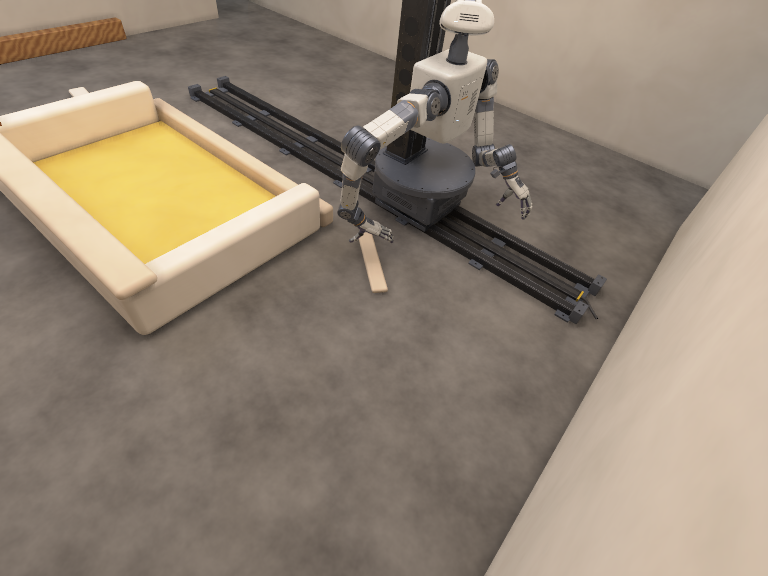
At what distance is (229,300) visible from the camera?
161.6 cm

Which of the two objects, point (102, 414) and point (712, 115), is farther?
point (712, 115)

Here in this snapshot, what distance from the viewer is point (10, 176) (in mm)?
1584

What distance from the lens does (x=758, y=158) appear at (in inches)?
49.02

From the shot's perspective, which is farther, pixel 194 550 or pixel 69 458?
pixel 69 458

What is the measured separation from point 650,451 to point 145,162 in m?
2.350

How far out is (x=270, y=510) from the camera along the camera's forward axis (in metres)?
1.145

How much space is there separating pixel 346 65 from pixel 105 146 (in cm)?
184.5

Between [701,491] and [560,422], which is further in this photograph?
[560,422]

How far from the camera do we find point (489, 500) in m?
1.215

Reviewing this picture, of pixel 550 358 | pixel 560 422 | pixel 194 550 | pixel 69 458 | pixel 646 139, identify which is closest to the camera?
pixel 194 550

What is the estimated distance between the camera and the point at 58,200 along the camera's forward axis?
59.77 inches

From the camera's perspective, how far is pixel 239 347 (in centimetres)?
148.0

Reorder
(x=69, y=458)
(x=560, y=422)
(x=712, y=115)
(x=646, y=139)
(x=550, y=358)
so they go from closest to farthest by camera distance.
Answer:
(x=69, y=458), (x=560, y=422), (x=550, y=358), (x=712, y=115), (x=646, y=139)

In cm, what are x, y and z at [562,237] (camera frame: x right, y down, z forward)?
(86.5, -24.5, 206.8)

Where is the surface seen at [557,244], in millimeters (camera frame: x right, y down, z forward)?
(824, -207, 2028)

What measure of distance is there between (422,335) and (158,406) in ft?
2.954

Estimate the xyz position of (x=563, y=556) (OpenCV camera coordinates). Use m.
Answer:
(0.255, 0.381, 0.605)

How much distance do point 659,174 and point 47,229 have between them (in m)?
3.092

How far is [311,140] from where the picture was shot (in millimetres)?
2440

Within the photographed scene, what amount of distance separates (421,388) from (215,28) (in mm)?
3588

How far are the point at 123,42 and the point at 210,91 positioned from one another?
1104 millimetres

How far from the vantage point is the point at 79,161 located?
2080mm
